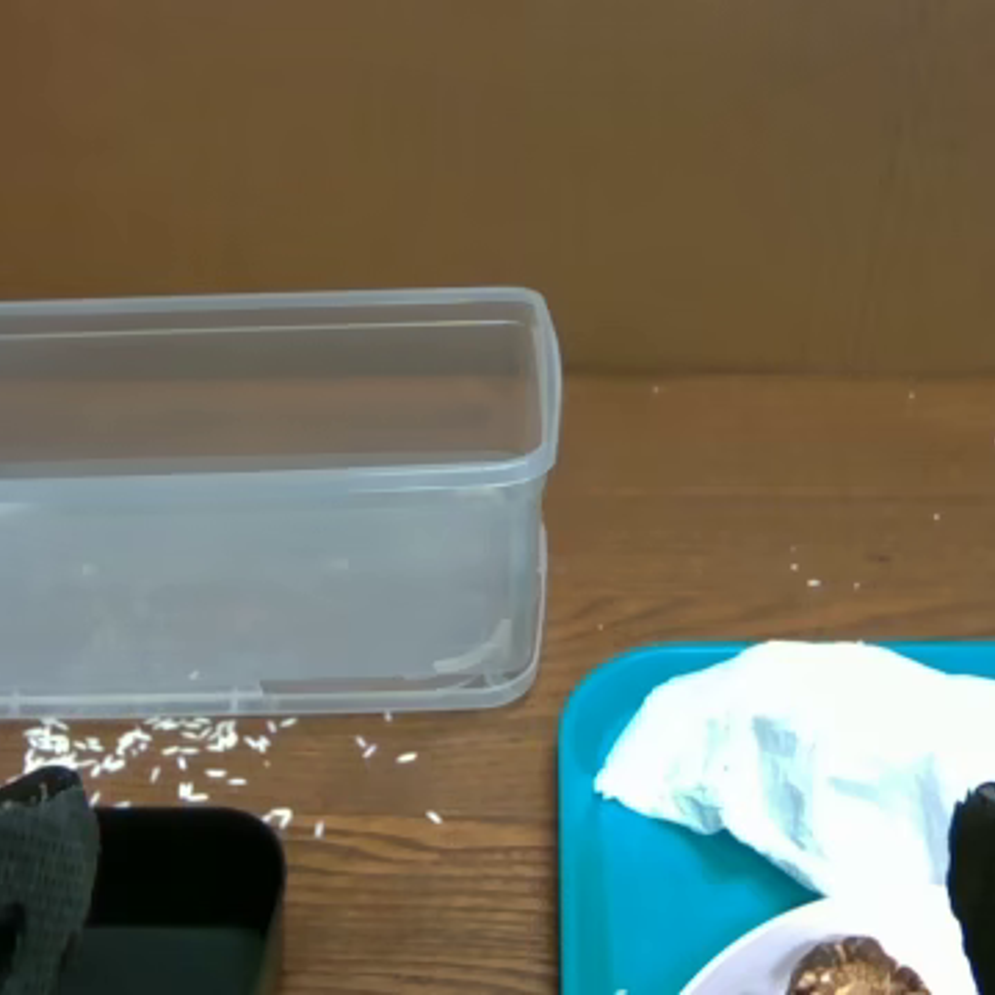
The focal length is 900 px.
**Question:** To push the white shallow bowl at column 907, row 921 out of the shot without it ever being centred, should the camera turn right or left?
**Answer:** left

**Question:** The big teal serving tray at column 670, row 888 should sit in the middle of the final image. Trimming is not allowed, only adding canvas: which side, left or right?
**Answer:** right

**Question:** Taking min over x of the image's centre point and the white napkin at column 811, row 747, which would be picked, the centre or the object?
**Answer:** the centre

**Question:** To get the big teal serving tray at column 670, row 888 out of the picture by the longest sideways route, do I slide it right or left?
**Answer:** left

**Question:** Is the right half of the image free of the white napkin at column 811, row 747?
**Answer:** no

